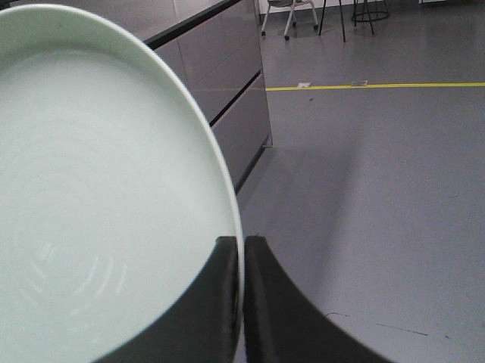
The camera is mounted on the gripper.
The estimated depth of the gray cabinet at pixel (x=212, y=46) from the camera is 60.6 inches.
